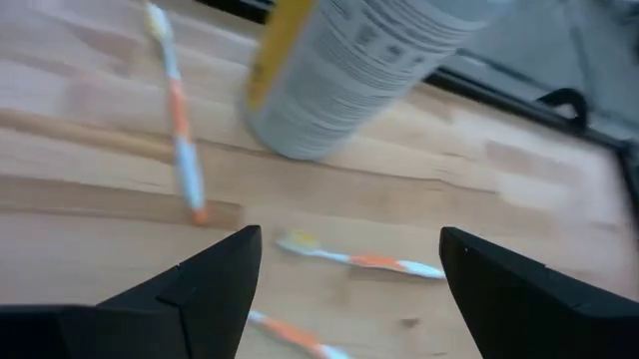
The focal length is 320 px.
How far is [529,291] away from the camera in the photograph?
6.7 cm

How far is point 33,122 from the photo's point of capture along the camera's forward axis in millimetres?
215

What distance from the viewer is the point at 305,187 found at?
0.289 m

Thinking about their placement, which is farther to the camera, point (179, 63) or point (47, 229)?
point (179, 63)

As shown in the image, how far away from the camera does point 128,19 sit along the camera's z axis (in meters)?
0.261

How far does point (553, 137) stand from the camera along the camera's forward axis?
1.637ft

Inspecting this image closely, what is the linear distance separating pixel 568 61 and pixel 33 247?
329.0 cm

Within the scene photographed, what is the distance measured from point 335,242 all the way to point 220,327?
215 mm

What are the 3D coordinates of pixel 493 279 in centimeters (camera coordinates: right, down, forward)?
(4.2, 2.4, 7.9)

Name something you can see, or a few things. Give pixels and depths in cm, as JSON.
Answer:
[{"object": "tall opaque white cup", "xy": [364, 60], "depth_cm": 18.0}]

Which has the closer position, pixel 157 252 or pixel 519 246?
pixel 157 252

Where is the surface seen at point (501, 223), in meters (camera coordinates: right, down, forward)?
(0.217, 0.050, 0.390)

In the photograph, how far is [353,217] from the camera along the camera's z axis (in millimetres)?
302

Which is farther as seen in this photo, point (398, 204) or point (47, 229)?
point (398, 204)

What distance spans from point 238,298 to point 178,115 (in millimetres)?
212

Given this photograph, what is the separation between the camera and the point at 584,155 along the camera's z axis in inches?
20.64

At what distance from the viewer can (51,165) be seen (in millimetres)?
212

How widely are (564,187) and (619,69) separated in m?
3.502
